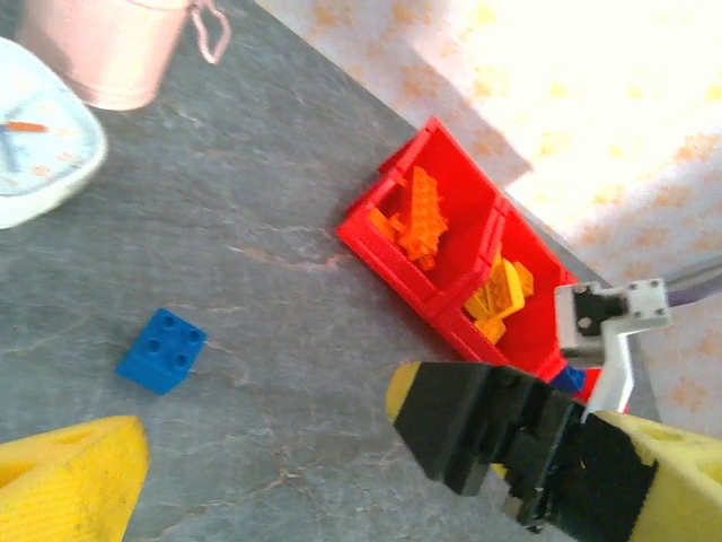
If someone looked at this image through the back of the sheet, on which side of the white dial timer would they see the blue lego at (x=166, y=349), left or right? Answer in JSON. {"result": "left"}
If the white dial timer should be pushed away from the blue lego at (x=166, y=349), do the fingers go on its left or right side in the camera image? Answer in JSON. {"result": "right"}
When laying out callouts, which side of the pink cup, right or left, is nearer the gripper? Answer in JSON. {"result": "right"}
If a plan requires the pink cup to be right of the gripper in the camera view, is that requirement met? Answer in JSON. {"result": "no"}
